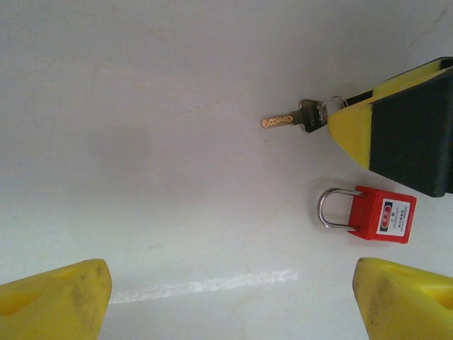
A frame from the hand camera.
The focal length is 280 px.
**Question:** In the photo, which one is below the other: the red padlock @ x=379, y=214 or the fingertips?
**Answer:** The fingertips.

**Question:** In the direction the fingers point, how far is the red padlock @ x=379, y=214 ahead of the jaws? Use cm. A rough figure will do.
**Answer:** 10 cm.

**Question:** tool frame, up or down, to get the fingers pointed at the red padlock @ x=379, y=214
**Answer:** Down.

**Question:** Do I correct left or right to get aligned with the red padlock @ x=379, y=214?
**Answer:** Right.

